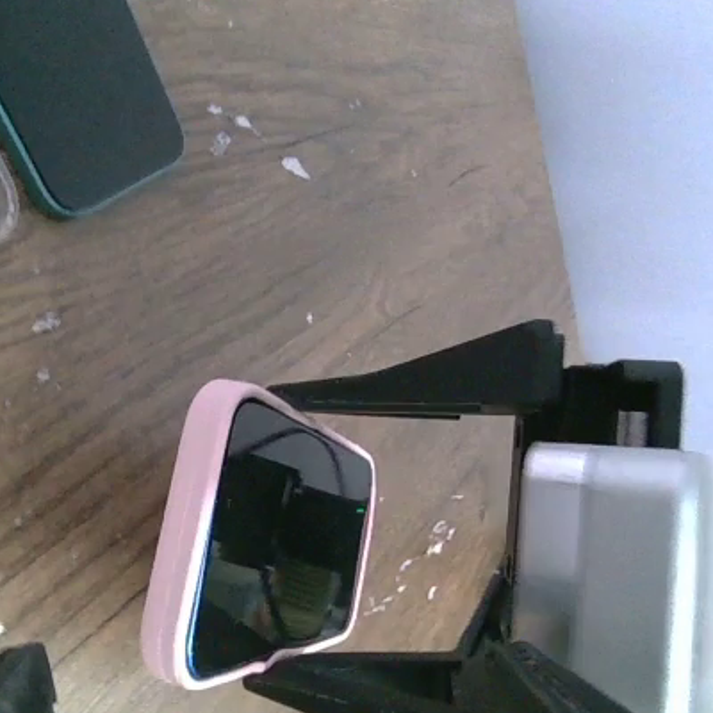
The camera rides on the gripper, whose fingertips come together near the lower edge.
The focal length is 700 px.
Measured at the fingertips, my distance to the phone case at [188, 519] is 70 millimeters.
